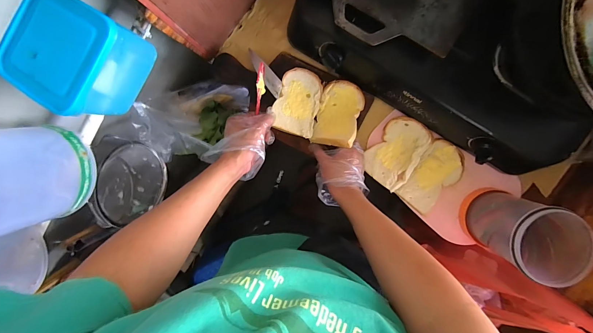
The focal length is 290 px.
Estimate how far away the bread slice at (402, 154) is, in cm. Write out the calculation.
Edges: (418, 122), (373, 178)
Real size ≈ 15.4 cm
Apparent size = √((418 - 373)² + (178 - 122)²) = 72 px
Depth = focal length × real size / apparent size = 290 × 15.4 / 72 = 62.0 cm
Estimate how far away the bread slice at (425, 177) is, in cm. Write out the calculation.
Edges: (456, 146), (410, 207)
Real size ≈ 16.3 cm
Apparent size = √((456 - 410)² + (207 - 146)²) = 76 px
Depth = focal length × real size / apparent size = 290 × 16.3 / 76 = 62.2 cm
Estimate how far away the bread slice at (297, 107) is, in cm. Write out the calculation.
Edges: (305, 68), (289, 133)
Real size ≈ 13.5 cm
Apparent size = √((305 - 289)² + (133 - 68)²) = 67 px
Depth = focal length × real size / apparent size = 290 × 13.5 / 67 = 58.4 cm
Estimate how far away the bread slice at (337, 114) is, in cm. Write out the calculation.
Edges: (347, 81), (331, 146)
Real size ≈ 13.6 cm
Apparent size = √((347 - 331)² + (146 - 81)²) = 67 px
Depth = focal length × real size / apparent size = 290 × 13.6 / 67 = 58.9 cm
